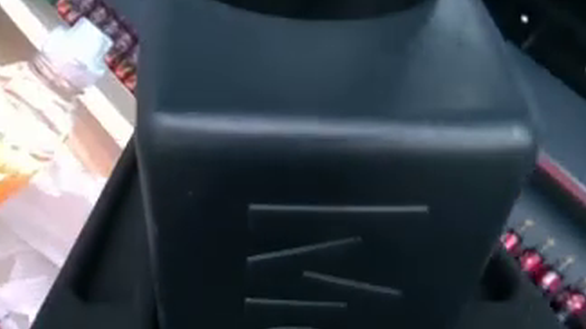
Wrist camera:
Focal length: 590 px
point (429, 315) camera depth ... 0.070 meters
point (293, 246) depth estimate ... 0.061 meters
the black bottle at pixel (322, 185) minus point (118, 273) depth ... -0.027 meters
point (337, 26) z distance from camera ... 0.061 meters
